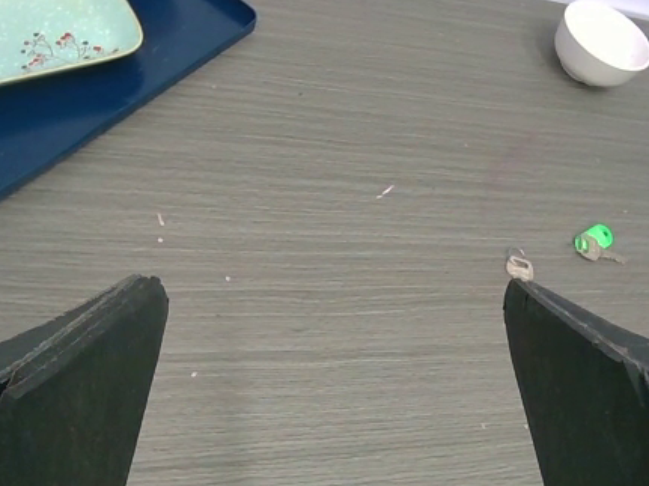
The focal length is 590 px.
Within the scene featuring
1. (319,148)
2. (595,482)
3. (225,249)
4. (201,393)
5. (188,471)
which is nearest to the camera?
(595,482)

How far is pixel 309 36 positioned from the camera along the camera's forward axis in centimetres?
57.6

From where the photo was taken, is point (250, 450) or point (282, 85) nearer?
point (250, 450)

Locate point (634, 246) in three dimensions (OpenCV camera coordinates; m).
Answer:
(0.291, 0.003, 0.542)

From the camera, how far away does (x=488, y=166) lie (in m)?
0.55

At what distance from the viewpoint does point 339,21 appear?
23.63 inches

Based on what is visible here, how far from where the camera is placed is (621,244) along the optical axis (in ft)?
1.77

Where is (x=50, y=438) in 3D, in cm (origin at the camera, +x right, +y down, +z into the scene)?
(-4.2, 3.0, 9.3)

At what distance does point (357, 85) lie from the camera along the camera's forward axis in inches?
21.93

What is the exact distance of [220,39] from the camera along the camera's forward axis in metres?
0.54

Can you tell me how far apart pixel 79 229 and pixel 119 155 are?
70mm

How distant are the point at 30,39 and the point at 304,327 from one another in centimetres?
31.9

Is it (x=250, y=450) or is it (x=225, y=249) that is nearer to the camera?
(x=250, y=450)

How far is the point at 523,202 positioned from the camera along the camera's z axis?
1.752ft

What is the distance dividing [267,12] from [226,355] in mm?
353

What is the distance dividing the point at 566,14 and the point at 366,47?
23.7 centimetres

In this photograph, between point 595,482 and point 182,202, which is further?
point 182,202

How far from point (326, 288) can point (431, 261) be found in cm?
9.4

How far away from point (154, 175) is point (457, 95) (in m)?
0.31

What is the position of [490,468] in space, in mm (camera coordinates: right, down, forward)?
(112, 153, 401)

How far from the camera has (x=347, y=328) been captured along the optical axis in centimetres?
42.7

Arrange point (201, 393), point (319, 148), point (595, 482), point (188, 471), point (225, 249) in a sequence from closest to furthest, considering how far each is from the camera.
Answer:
point (595, 482) < point (188, 471) < point (201, 393) < point (225, 249) < point (319, 148)

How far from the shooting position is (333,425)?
390mm
